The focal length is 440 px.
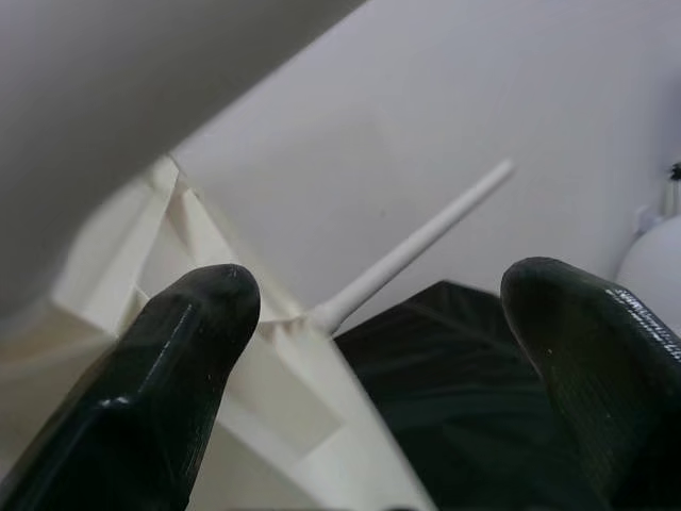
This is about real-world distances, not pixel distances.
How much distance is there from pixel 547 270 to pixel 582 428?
0.03m

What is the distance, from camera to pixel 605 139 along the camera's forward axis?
85.1 centimetres

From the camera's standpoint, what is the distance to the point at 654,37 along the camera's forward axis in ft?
2.82

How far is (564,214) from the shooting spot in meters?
0.84

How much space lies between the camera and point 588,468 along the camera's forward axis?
0.07m

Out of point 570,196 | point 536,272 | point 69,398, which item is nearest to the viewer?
point 69,398

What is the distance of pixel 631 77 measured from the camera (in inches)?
33.55

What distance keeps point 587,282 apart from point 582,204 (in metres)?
0.89

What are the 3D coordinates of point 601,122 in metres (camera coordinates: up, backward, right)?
(0.261, -0.841, 0.503)

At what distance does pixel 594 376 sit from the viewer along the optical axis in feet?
0.23

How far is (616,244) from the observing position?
0.91 meters

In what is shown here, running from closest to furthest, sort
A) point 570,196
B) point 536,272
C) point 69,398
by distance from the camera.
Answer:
point 69,398
point 536,272
point 570,196

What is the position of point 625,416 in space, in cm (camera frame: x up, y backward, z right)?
(-2.4, -6.5, 4.2)

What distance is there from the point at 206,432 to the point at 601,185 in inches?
38.21

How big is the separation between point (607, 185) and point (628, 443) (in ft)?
3.14

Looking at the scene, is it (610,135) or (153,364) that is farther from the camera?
(610,135)

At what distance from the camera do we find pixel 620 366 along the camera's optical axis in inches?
2.59

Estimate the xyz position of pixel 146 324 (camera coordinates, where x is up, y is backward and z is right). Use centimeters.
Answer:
(-1.1, -6.9, -3.1)

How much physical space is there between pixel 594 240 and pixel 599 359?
93.8 cm

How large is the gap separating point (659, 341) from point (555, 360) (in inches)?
0.84

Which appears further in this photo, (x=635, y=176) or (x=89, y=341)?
(x=635, y=176)

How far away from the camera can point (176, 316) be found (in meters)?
0.07

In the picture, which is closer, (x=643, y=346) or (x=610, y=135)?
(x=643, y=346)
